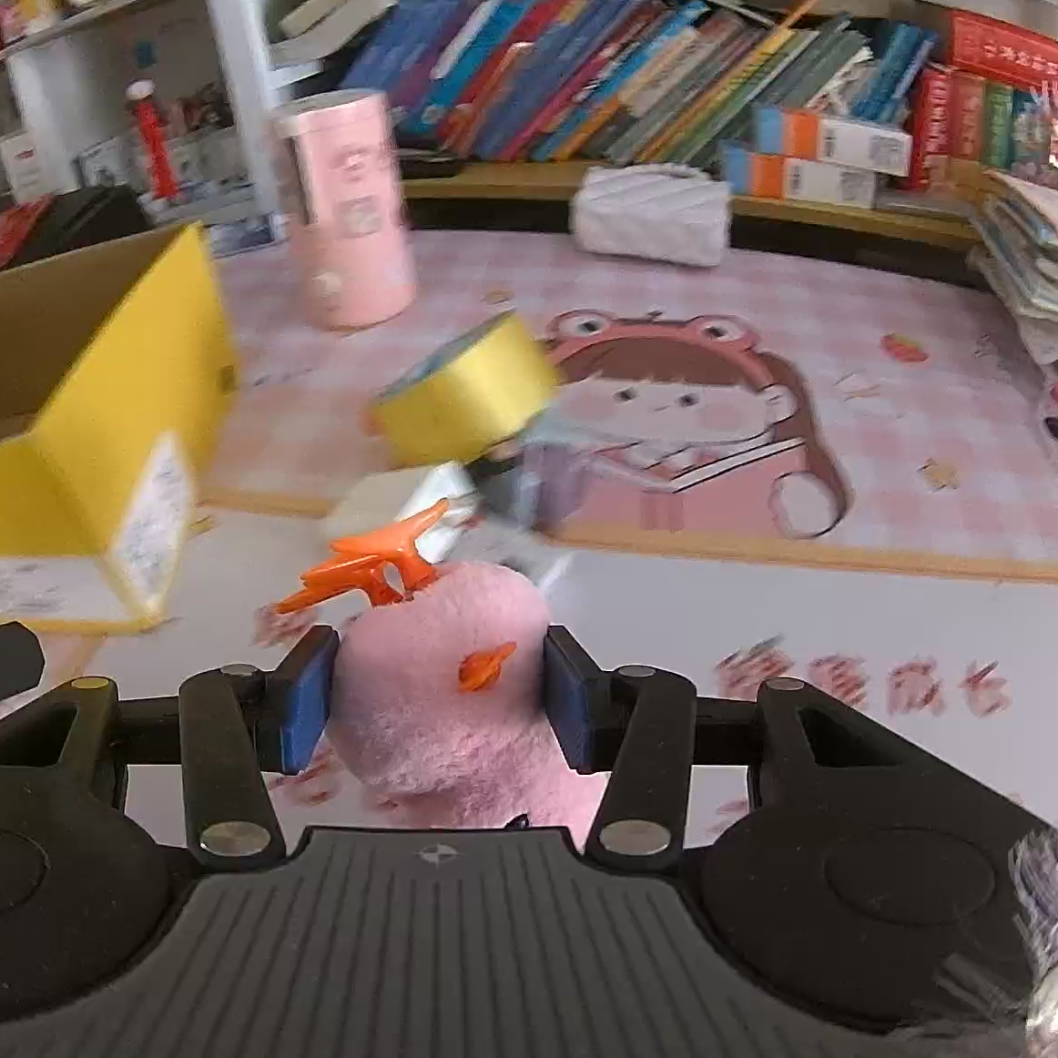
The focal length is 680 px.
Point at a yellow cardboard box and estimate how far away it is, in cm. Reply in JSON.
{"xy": [25, 439], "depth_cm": 22.3}
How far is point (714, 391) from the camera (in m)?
0.380
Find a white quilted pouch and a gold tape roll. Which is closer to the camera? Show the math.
White quilted pouch: at (663, 213), depth ≈ 47.1 cm
Gold tape roll: at (485, 381), depth ≈ 29.6 cm
Depths: 29.6 < 47.1
Answer: gold tape roll
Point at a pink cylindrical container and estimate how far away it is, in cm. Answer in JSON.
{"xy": [333, 147], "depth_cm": 39.7}
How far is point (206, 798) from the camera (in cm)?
6.3
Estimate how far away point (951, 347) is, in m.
0.391
